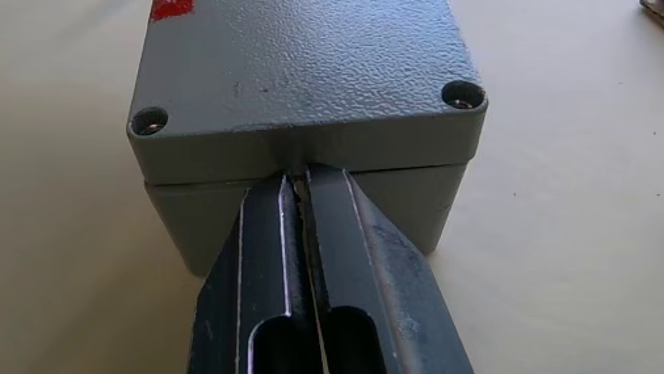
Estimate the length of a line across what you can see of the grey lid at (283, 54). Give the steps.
Physical size ≈ 6.7 cm
Endpoints: (141, 67), (461, 38)
Size in the image = √((461 - 141)² + (67 - 38)²) = 321 px
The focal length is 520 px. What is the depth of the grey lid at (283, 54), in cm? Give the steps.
Distance from the camera = focal length · physical size / size in the image = 520 · 6.7 / 321 = 10.9 cm
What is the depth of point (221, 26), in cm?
11.6
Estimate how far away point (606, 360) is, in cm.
11.4
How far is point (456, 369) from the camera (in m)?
0.061
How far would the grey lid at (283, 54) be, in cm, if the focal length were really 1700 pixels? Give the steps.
Distance from the camera = focal length · physical size / size in the image = 1700 · 6.7 / 321 = 35.5 cm
